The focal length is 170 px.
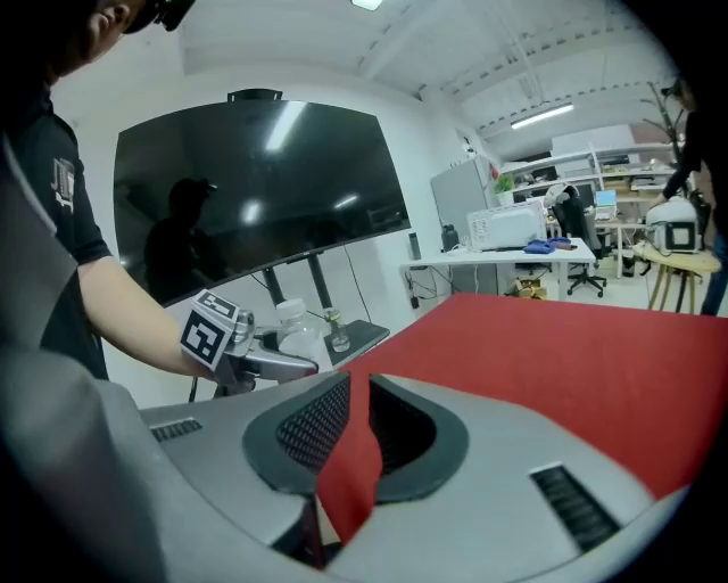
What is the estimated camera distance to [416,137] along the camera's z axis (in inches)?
55.95

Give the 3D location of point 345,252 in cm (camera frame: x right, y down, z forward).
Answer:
(-11.4, -25.2, 113.7)

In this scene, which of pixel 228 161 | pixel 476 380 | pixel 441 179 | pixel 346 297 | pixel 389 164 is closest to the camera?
pixel 476 380

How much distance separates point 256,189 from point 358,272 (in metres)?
0.82

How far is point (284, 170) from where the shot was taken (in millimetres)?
538

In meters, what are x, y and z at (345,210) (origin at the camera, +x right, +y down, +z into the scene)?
(-0.072, -0.339, 0.691)

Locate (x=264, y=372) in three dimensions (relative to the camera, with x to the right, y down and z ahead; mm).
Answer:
(-127, 108, 194)

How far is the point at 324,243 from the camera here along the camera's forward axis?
2.163ft

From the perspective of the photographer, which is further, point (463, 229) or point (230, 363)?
point (463, 229)

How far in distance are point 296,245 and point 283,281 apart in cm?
42.0

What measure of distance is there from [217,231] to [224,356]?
49.4cm

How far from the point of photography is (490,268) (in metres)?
1.31

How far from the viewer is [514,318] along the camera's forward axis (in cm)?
32.7

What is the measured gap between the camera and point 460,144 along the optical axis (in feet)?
4.92

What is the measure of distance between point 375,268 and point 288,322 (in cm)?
108.1

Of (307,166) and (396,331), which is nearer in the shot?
(307,166)

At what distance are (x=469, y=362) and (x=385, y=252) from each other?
1119 millimetres

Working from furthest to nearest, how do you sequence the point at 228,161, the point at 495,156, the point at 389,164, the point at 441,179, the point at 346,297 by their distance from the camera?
the point at 495,156 > the point at 441,179 > the point at 346,297 > the point at 389,164 > the point at 228,161

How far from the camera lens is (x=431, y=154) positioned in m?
1.54

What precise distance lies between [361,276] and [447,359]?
0.96 meters

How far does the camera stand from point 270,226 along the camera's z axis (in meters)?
0.54

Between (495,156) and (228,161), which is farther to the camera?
(495,156)

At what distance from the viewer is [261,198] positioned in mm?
510
